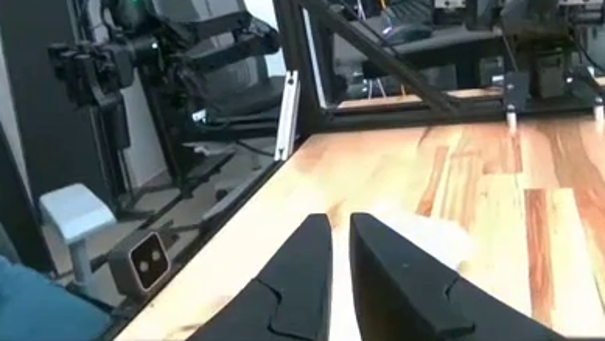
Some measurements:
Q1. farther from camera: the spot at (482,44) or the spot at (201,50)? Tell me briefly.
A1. The spot at (482,44) is more distant.

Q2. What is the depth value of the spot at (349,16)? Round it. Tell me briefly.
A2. Around 31 inches.

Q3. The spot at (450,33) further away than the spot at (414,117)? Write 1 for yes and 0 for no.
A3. 1

